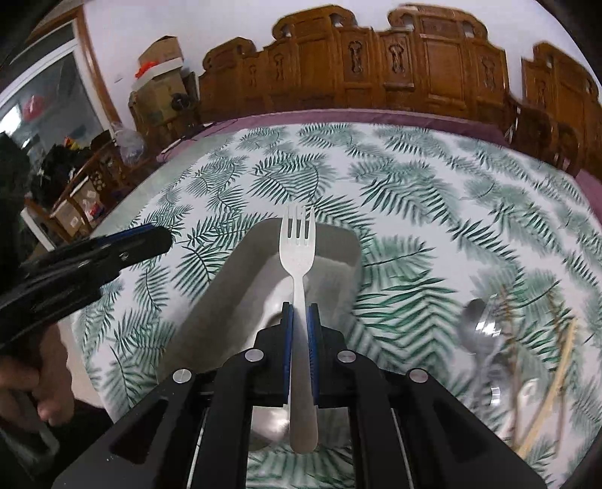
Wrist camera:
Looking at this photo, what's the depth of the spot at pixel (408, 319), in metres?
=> approximately 0.198 m
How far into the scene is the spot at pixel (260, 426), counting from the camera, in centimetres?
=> approximately 15.9 cm
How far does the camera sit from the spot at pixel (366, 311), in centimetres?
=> approximately 21.5 cm
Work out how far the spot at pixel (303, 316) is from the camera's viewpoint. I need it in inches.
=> approximately 4.7 in
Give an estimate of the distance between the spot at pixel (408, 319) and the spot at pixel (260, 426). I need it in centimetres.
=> approximately 16.8 cm
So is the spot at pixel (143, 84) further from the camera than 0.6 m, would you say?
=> yes
